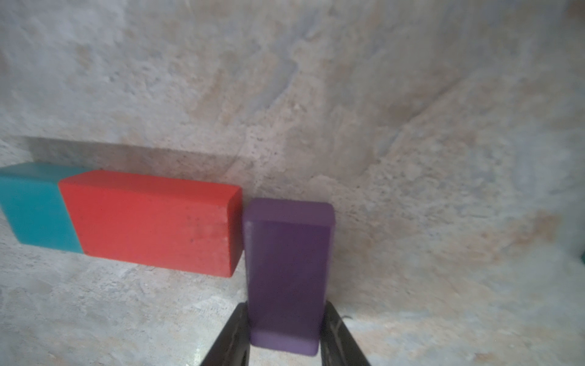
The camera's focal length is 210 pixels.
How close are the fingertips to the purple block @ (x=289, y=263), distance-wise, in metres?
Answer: 0.036m
